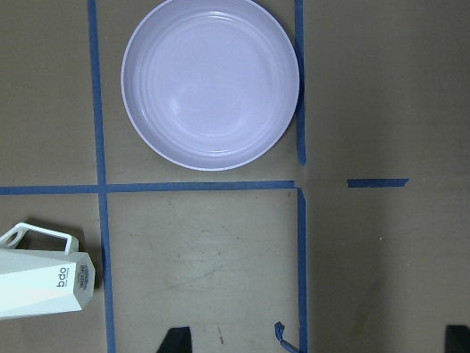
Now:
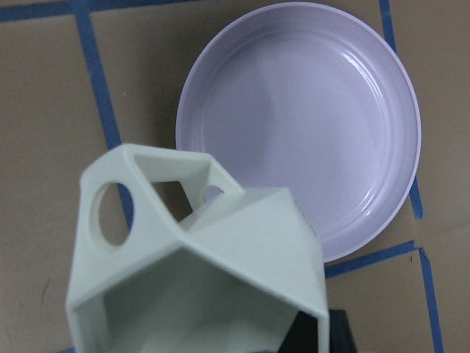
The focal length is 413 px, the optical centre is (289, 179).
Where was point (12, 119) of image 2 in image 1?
[43, 42]
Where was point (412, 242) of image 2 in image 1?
[292, 182]
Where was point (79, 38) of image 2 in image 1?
[87, 0]
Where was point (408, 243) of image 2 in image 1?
[289, 181]
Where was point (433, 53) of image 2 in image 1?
[335, 40]
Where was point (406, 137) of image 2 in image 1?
[291, 98]
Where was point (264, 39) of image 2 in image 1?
[196, 14]
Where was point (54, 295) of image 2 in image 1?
[47, 151]
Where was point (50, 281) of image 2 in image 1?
[46, 142]
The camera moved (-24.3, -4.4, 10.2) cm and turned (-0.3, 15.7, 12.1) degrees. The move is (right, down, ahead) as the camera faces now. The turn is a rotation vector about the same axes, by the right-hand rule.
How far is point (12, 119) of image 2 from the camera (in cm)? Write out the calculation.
In image 1: (43, 42)
Lens distortion: small
With the camera's turn undone = (43, 42) rotated by (0.3, -15.7, -12.1) degrees = (-179, 87)
Parallax in x = -179 - 12 = -191 px
Pixels from centre = -179 - 289 = -468 px
Depth = (focal length * move right - pixels from centre * move ahead) / parallax = (413 * (-24.3) - (-468) * 10.2) / (-191) = (-10035.9 - (-4773.6)) / (-191) = -5262.3 / (-191) = 27.6 cm
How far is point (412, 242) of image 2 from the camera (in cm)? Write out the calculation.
In image 1: (292, 182)
Lens distortion: small
With the camera's turn undone = (292, 182) rotated by (0.3, -15.7, -12.1) degrees = (177, 191)
Parallax in x = 177 - 412 = -235 px
Pixels from centre = 177 - 289 = -112 px
Depth = (focal length * move right - pixels from centre * move ahead) / parallax = (413 * (-24.3) - (-112) * 10.2) / (-235) = (-10035.9 - (-1142.4)) / (-235) = -8893.5 / (-235) = 37.8 cm
